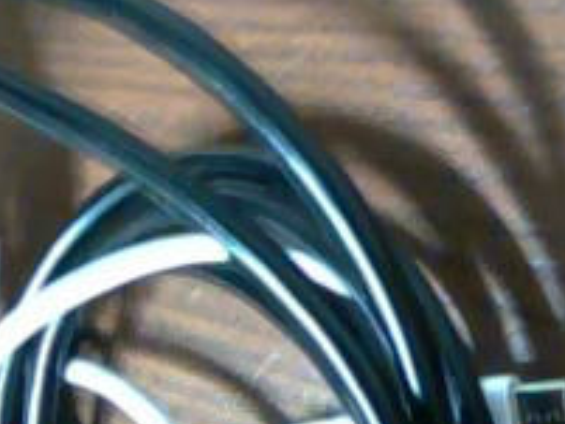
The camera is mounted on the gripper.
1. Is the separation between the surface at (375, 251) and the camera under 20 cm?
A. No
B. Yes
B
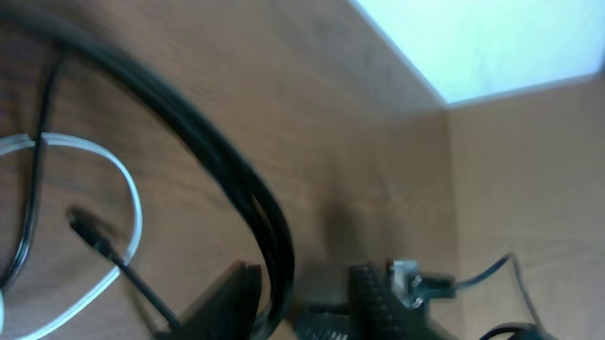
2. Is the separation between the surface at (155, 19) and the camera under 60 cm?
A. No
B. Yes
B
